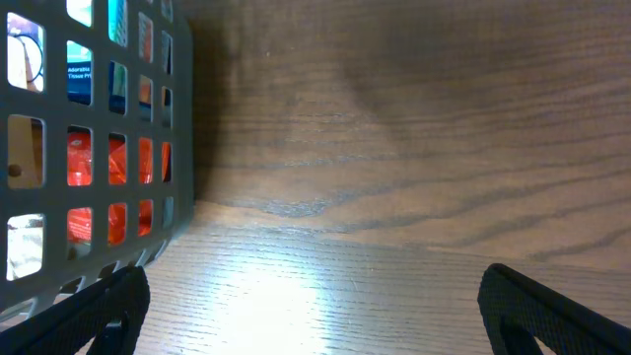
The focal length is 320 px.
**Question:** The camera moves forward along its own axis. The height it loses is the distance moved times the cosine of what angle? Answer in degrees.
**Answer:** 11°

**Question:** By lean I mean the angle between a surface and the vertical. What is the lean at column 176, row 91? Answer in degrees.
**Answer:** 10°

